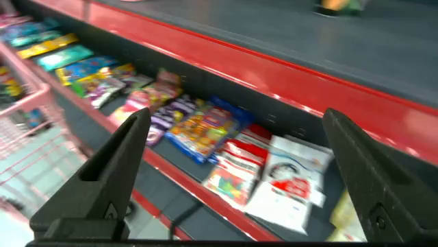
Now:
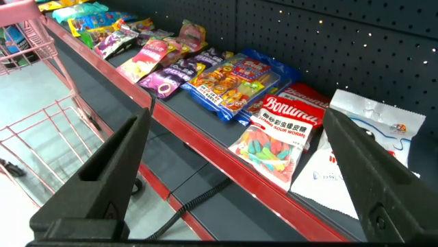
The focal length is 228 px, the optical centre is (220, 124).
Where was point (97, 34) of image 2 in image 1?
[87, 84]
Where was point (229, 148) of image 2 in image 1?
[202, 183]
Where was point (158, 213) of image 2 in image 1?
[150, 229]
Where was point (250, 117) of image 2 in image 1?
[217, 158]
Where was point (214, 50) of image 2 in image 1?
[188, 96]
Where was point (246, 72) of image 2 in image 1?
[213, 119]
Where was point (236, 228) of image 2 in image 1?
[216, 235]
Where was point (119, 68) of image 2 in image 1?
[110, 118]
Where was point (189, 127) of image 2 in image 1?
[173, 168]
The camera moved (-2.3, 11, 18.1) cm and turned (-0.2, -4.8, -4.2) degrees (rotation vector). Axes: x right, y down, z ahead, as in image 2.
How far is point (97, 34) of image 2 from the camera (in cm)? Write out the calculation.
In image 1: (87, 84)
Lens distortion: small
With the camera's turn undone = (87, 84) rotated by (0.2, 4.8, 4.2) degrees = (114, 76)
Disparity in y = 76 - 34 = 42 px
Pixels from centre = 76 - 124 = -48 px
Depth = (focal length · move down - pixels from centre · move ahead) / disparity = (228 · 11 - (-48) · 18.1) / 42 = (2508 - (-868.8)) / 42 = 3376.8 / 42 = 80.4 cm
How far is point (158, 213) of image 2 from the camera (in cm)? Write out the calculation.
In image 1: (150, 229)
Lens distortion: small
With the camera's turn undone = (150, 229) rotated by (0.2, 4.8, 4.2) degrees = (163, 221)
Disparity in y = 221 - 213 = 8 px, too small to triangulate
Depth ≈ 88.0 cm
